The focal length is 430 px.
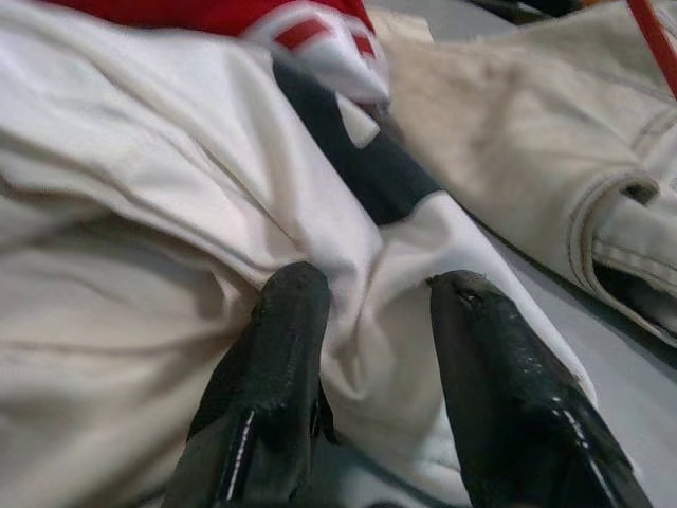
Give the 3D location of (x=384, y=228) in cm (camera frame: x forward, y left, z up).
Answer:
(12.9, -1.3, 0.9)

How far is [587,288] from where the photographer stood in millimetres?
195

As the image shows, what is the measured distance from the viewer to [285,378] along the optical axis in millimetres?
64

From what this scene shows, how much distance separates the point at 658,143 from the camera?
310mm

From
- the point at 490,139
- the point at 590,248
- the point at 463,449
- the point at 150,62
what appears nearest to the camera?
the point at 463,449

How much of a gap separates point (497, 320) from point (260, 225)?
0.065 m

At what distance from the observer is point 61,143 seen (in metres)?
0.091

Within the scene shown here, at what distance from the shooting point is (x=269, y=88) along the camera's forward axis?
0.144 m

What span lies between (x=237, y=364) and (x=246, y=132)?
3.36 inches

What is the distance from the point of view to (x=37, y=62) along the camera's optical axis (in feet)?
0.352

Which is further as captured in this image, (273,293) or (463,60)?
(463,60)

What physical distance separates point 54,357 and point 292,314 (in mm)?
52

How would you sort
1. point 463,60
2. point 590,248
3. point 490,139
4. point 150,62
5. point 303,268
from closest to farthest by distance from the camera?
point 303,268 → point 150,62 → point 590,248 → point 490,139 → point 463,60

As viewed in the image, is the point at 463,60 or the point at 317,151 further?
the point at 463,60

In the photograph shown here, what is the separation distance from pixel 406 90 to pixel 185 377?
0.833 ft

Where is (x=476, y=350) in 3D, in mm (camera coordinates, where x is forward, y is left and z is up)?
(71, -23, -16)

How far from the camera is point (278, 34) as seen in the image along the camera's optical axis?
177 mm

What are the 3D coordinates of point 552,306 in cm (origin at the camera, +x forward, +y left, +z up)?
(19.2, -9.5, -2.2)

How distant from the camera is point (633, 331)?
195 millimetres

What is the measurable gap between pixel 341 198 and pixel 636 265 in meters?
0.139

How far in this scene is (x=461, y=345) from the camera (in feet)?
0.251

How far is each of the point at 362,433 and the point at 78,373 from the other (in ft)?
0.223
